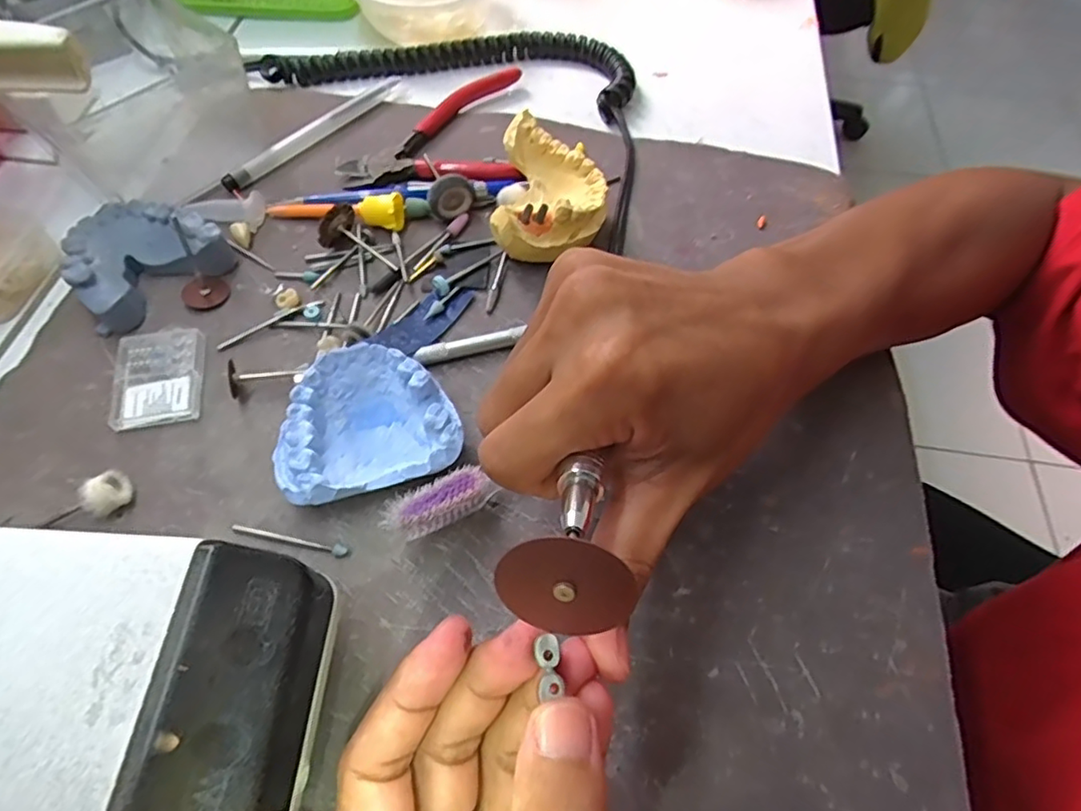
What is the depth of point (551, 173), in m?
0.281
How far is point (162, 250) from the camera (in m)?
0.274
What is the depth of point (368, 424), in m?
0.226
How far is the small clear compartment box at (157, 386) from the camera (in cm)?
26.4
